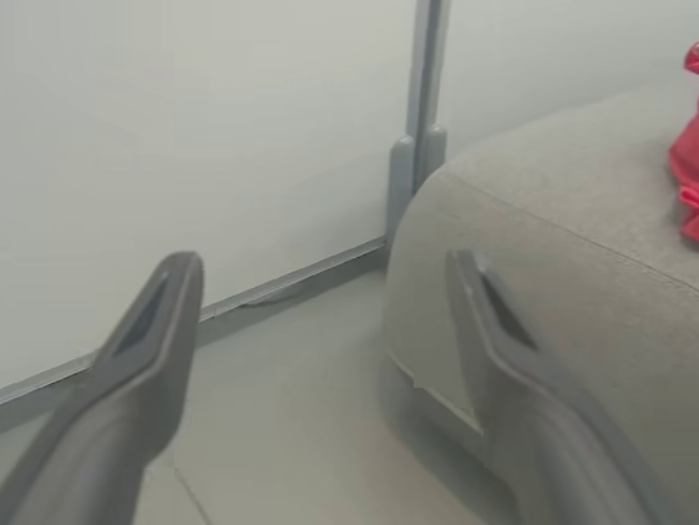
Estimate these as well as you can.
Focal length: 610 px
Looking through the camera, the seat located at (658, 309) is about 0.429 metres away.
From the look of it, point (71, 297) is 0.666 metres from the camera.
A straight line from the seat located at (658, 309) to point (89, 412) would be 0.431 metres long.
In this image, the depth of point (338, 119) is roughly 0.803 metres.
Of point (233, 414) and point (577, 124), the one nearer the lens is point (577, 124).
From where the picture was taken, point (71, 137) is about 0.584 metres away.
